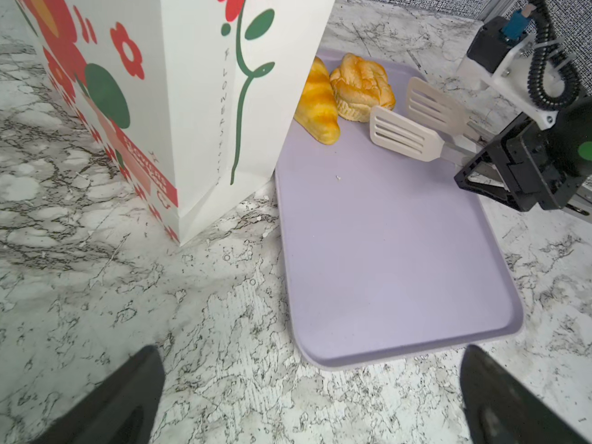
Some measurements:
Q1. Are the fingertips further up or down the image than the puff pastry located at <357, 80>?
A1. Down

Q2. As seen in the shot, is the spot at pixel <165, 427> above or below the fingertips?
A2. Below

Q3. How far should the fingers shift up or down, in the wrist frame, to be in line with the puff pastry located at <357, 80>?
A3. Up 3.1 centimetres

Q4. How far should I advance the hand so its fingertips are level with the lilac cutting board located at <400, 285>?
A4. ~17.6 centimetres

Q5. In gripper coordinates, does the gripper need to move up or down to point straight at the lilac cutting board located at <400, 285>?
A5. Down

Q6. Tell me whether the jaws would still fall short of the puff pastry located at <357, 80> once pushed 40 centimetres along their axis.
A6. No

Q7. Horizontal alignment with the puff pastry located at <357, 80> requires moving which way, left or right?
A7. Right

